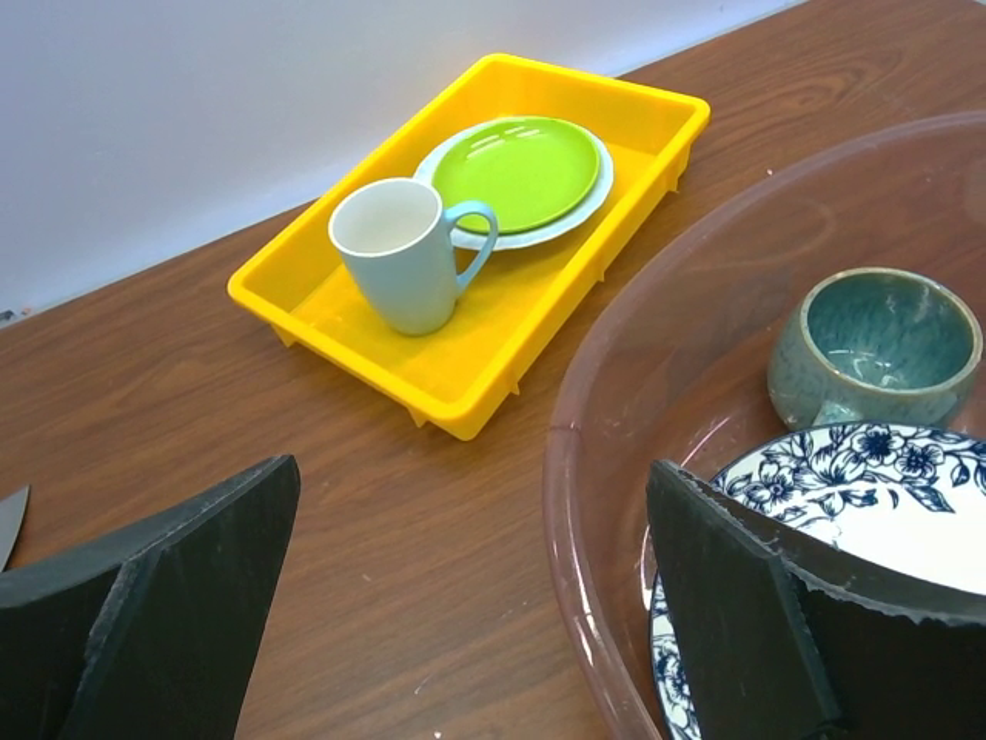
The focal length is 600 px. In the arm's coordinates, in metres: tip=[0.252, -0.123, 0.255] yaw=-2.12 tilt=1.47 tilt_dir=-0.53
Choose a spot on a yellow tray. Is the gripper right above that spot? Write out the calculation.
Yellow tray: at (450, 376)
Spot straight below the gripper: (557, 662)
Offset right in the image ≈ -0.070 m
Offset up in the image ≈ 0.205 m
Image right, in the arm's axes = (cos(yaw), sin(yaw)) = (cos(-2.12), sin(-2.12)) = (-0.522, -0.853)
Image up, in the arm's axes = (-sin(yaw), cos(yaw)) = (0.853, -0.522)
Move = offset right · image right + offset up · image up = -0.070 · (-0.522, -0.853) + 0.205 · (0.853, -0.522) = (0.211, -0.047) m
New position = tip + move = (0.252, -0.123) + (0.211, -0.047) = (0.463, -0.170) m
Distance to move = √(0.211² + (-0.047)²) = 0.216 m
Lined up (within 0.02 m)? 0.216 ≥ 0.02, so no
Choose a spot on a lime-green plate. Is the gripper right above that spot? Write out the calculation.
Lime-green plate: at (532, 165)
Spot straight below the gripper: (557, 662)
Offset right in the image ≈ 0.005 m, after correcting for the viewing angle (in raw pixels, the point is left of the landing spot)
Offset up in the image ≈ 0.398 m
Image right, in the arm's axes = (cos(yaw), sin(yaw)) = (cos(-2.12), sin(-2.12)) = (-0.522, -0.853)
Image up, in the arm's axes = (-sin(yaw), cos(yaw)) = (0.853, -0.522)
Move = offset right · image right + offset up · image up = 0.005 · (-0.522, -0.853) + 0.398 · (0.853, -0.522) = (0.337, -0.212) m
New position = tip + move = (0.252, -0.123) + (0.337, -0.212) = (0.589, -0.335) m
Distance to move = √(0.337² + (-0.212)²) = 0.398 m
Lined up (within 0.02 m)? 0.398 ≥ 0.02, so no
